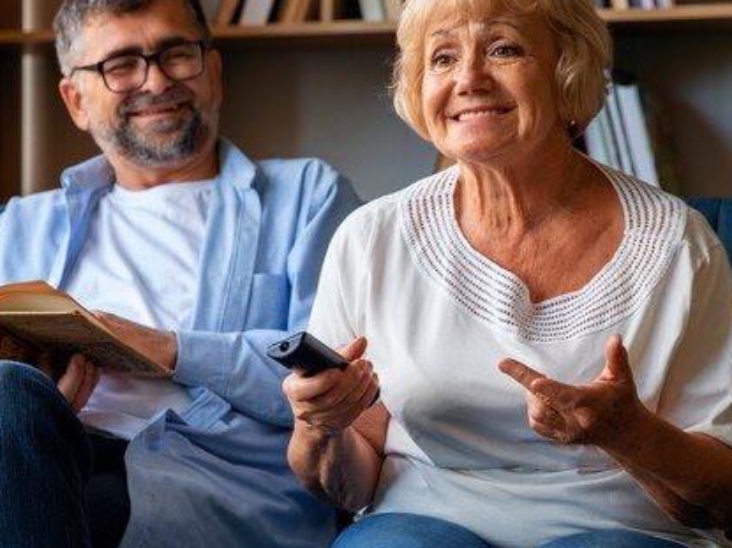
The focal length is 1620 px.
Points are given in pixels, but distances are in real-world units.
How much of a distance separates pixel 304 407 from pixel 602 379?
317 millimetres

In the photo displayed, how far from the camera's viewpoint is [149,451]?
1993mm

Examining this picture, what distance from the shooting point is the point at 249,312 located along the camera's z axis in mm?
2151

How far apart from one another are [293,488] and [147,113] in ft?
1.92

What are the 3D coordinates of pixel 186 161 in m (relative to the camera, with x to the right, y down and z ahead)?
(-0.25, -0.16, 2.28)

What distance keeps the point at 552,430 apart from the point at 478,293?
273mm

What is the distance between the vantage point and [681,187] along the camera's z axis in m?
3.07

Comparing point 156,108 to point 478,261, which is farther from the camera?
point 156,108

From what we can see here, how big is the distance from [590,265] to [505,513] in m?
0.29

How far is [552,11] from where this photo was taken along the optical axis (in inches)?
71.0

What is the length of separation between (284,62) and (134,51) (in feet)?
3.59

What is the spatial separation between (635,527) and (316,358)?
0.41m

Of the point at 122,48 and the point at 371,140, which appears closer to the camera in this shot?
the point at 122,48

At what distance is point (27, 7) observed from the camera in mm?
3447

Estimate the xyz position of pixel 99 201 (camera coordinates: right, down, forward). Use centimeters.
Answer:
(-39, -11, 235)

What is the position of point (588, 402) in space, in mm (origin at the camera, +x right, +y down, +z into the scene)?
(208, 120, 1522)

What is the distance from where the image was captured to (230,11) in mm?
3074

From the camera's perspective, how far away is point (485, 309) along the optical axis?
177 centimetres

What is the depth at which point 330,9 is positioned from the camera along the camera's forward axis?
3.02m

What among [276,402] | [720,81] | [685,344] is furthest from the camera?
[720,81]

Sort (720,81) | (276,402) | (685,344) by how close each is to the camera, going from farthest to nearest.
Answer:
1. (720,81)
2. (276,402)
3. (685,344)

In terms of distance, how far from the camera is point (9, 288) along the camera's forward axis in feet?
6.29

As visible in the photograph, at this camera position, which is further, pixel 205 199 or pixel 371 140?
pixel 371 140
